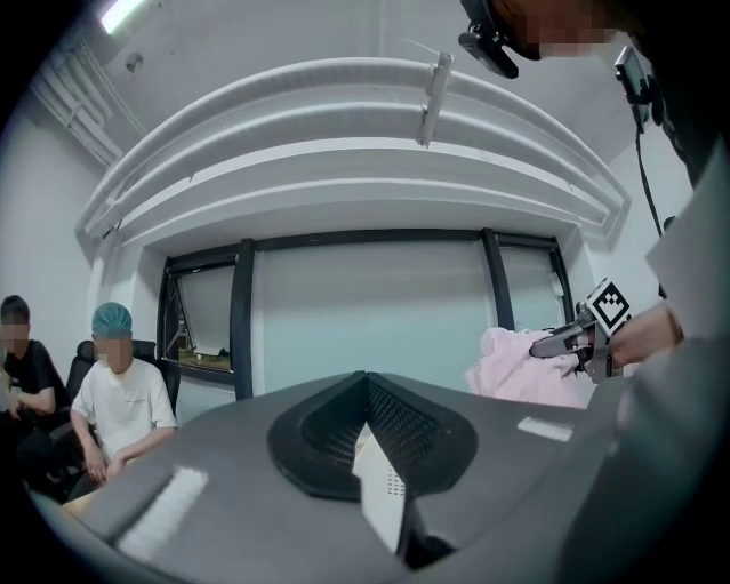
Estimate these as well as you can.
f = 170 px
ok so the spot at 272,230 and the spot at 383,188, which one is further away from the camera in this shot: Comparing the spot at 383,188 and the spot at 272,230, the more distant object is the spot at 272,230.
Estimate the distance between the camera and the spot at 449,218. The distance between the lens and the spot at 449,218 is 38.0 inches.
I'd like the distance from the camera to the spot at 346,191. The camera is separated from the spot at 346,191 by 31.5 inches.
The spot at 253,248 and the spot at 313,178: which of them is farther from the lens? Comparing how far the spot at 253,248 and the spot at 313,178 are from the camera, the farther is the spot at 253,248.
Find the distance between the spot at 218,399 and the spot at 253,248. A straight line from the spot at 218,399 to the spot at 253,248 would be 45.1 inches long.
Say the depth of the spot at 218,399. From the viewpoint of this photo, the spot at 218,399 is 36.0 inches away.
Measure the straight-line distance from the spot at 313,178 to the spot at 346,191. The segment joining the spot at 313,178 and the spot at 346,191 has a length of 8.8 inches.
